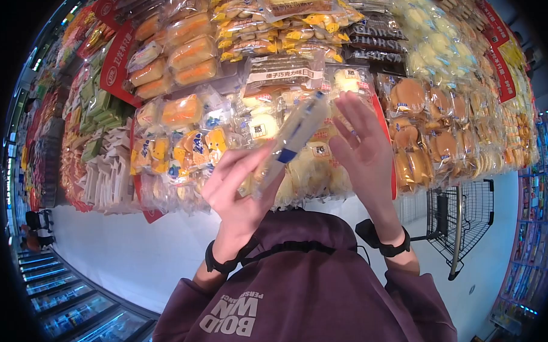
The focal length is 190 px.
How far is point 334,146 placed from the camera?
0.614ft

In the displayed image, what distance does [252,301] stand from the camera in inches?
7.81

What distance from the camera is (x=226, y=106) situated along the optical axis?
0.377 metres

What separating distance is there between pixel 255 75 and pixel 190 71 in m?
0.143

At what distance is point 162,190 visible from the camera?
377mm

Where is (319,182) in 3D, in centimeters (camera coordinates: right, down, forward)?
(8.7, 2.2, 34.7)

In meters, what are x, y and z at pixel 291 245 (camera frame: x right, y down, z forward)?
(0.036, 0.161, 0.381)

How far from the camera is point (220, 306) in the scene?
0.661 ft

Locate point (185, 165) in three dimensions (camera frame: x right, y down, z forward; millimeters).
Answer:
(-175, -13, 339)

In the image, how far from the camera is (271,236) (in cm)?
43.1

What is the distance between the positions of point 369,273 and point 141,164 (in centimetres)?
47.8

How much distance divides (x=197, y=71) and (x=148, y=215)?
0.363 metres

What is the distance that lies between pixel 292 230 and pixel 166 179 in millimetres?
300

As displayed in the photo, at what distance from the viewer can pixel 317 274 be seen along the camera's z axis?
0.800 feet

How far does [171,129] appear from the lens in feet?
1.167

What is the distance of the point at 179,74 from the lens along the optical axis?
0.324 meters
